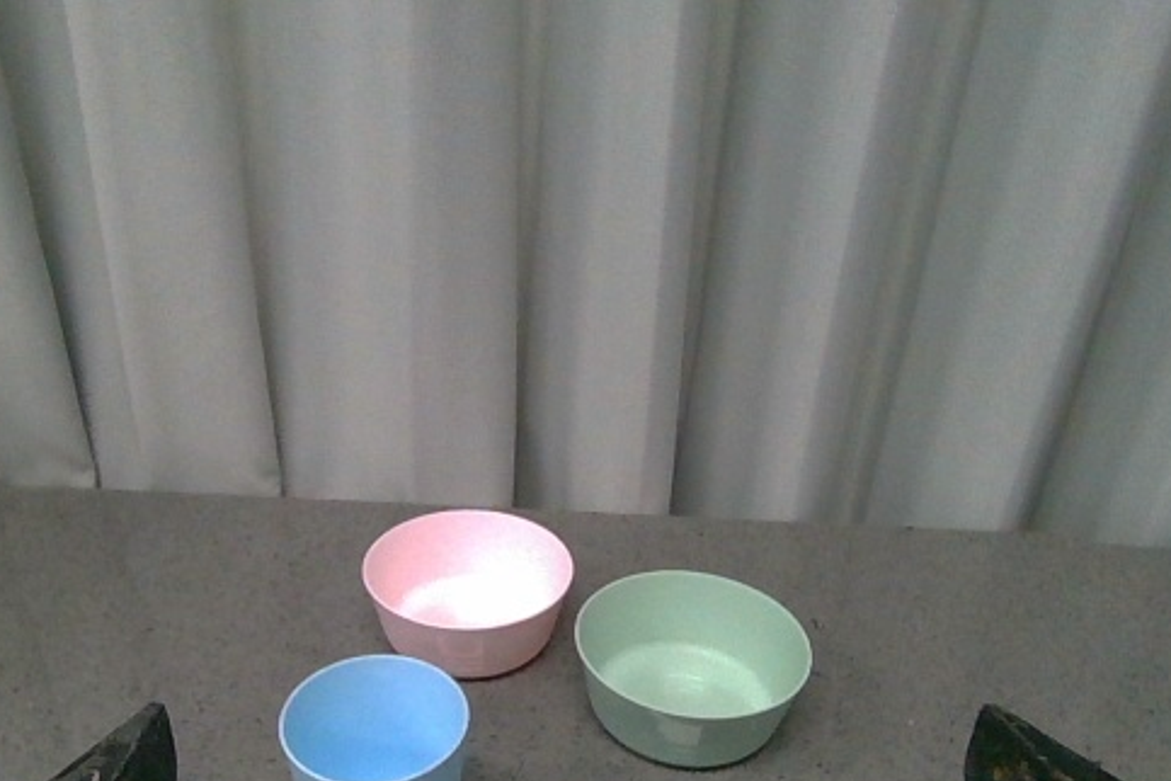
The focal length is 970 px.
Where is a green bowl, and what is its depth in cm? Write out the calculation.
Pixel: (694, 658)
Endpoints: (577, 641), (793, 695)
Apparent size = sqrt((793 - 577)^2 + (695 - 641)^2) = 223 px
Physical size: about 11.2 cm
Distance from the camera = focal length * physical size / apparent size = 970 * 11.2 / 223 = 48.7 cm
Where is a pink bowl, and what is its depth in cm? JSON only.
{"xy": [466, 585], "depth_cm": 60.3}
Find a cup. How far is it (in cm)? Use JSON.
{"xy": [376, 726], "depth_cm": 43.3}
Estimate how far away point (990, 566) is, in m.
0.635
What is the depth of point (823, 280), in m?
0.609
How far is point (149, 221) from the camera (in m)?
0.589
